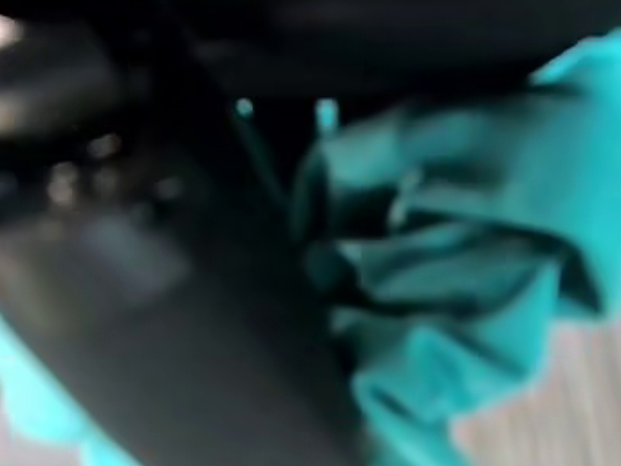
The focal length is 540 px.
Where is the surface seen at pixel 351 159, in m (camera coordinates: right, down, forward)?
(0.007, -0.012, 0.089)

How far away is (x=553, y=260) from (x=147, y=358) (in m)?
0.06

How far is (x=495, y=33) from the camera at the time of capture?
68mm

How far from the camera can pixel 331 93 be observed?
0.263 feet

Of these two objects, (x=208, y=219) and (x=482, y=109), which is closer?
(x=208, y=219)

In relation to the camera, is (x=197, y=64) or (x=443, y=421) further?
(x=443, y=421)

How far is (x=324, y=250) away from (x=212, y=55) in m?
0.03

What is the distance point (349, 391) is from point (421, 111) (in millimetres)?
46

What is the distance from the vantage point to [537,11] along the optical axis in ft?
0.21

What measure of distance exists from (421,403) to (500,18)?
0.183 ft

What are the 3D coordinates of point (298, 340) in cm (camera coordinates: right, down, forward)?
(-0.1, 1.2, 6.3)

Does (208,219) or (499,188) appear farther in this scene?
(499,188)

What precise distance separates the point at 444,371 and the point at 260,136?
0.164 feet

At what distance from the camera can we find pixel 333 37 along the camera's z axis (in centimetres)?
7.1

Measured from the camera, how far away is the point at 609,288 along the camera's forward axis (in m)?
0.08

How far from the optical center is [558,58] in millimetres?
74

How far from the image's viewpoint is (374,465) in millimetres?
86

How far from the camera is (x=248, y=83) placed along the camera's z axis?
0.08m

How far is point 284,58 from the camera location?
7.5 centimetres

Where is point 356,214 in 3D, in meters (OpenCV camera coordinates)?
(0.008, -0.003, 0.091)
